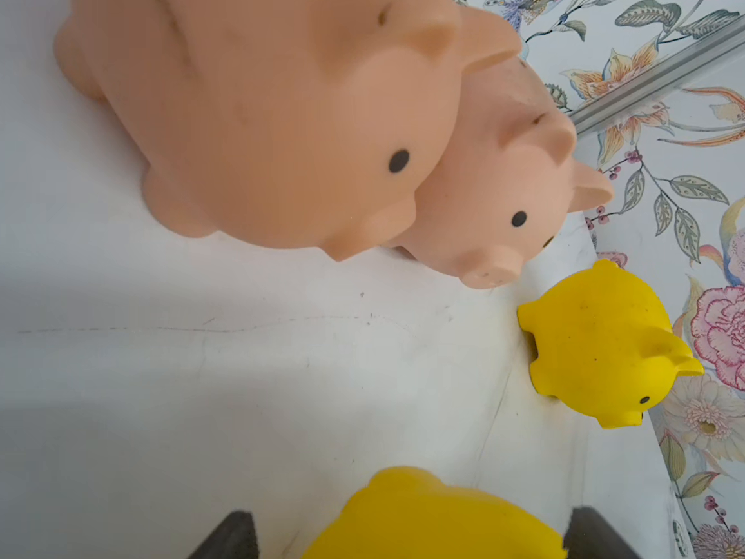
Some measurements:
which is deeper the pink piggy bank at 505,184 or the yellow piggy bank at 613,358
the yellow piggy bank

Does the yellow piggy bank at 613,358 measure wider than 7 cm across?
yep

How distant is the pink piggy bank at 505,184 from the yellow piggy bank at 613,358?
about 177 mm

